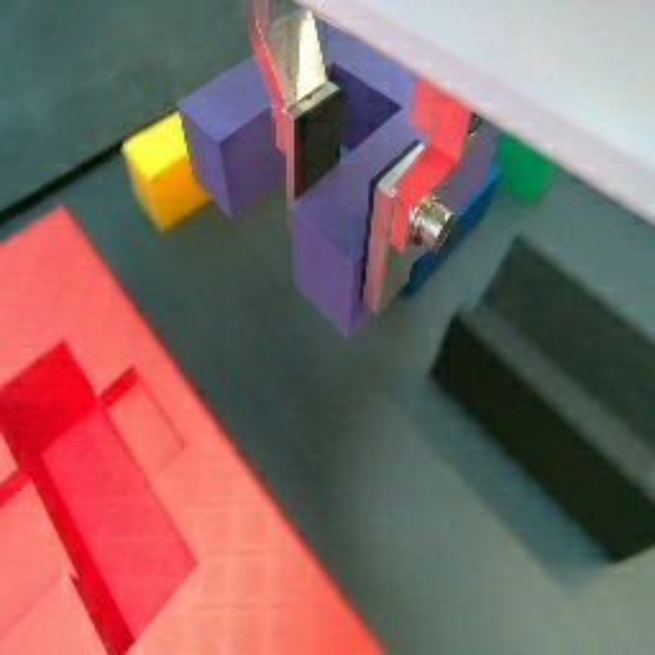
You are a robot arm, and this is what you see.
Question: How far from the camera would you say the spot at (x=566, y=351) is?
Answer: From the lens, the spot at (x=566, y=351) is about 0.244 metres away.

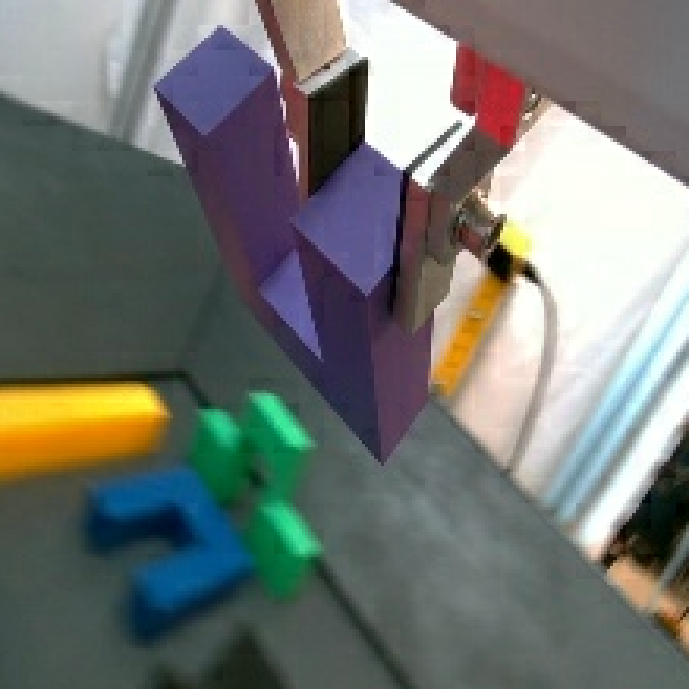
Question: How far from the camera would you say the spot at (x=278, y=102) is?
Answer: From the lens, the spot at (x=278, y=102) is about 0.170 metres away.

